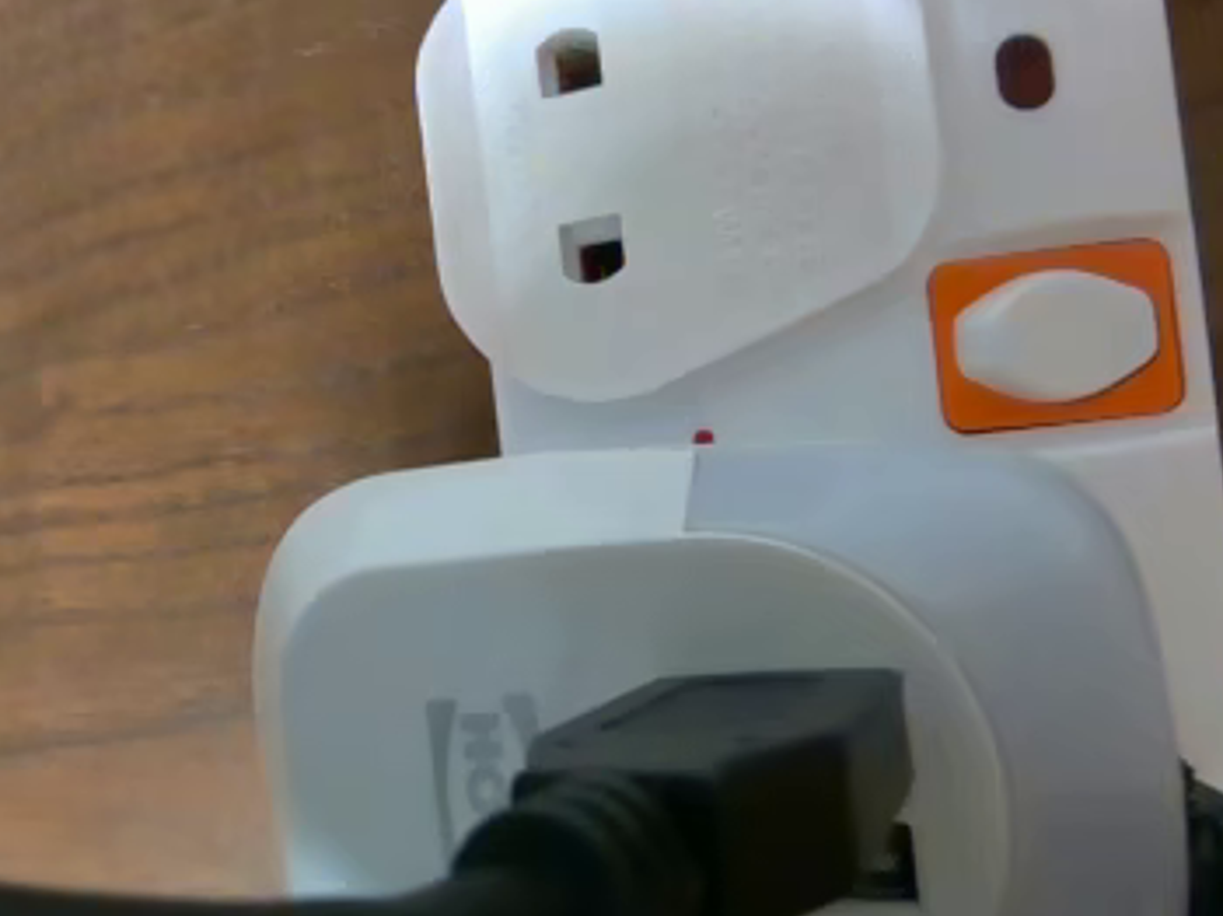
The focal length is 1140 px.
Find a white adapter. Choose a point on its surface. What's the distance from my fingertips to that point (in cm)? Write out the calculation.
Where the fingertips would meet: pixel (476, 915), depth ≈ 9.5 cm
White adapter: pixel (805, 117), depth ≈ 10.1 cm
Ahead = object depth - fingertip depth = 10.1 - 9.5 = 0.6 cm
Right of the fingertips ≈ 2.9 cm
Down from the fingertips ≈ -6.9 cm
Distance = √(ahead² + right² + down²) = √(0.6² + 2.9² + (-6.9)²) = 7.5 cm
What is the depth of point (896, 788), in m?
0.065
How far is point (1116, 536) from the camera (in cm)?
7.6
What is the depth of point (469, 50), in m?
0.112
